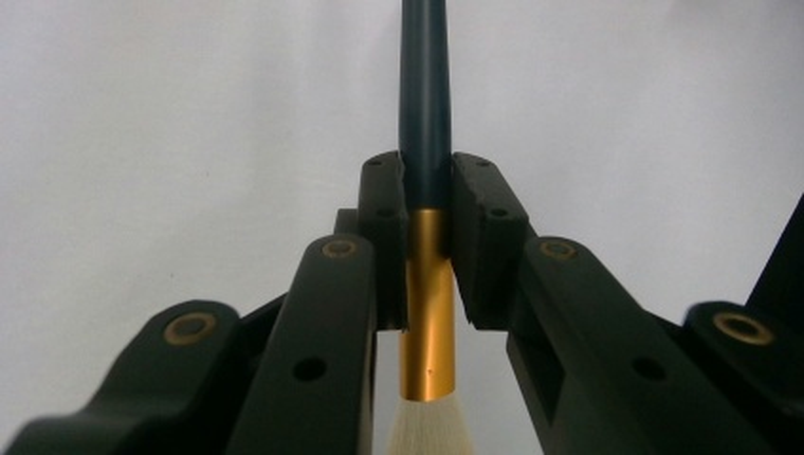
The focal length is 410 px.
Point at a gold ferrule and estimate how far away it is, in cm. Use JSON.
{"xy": [427, 336], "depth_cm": 10.4}
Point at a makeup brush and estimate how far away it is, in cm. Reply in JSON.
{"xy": [431, 141], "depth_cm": 10.7}
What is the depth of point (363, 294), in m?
0.07
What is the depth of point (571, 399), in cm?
6.2
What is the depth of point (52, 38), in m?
0.14
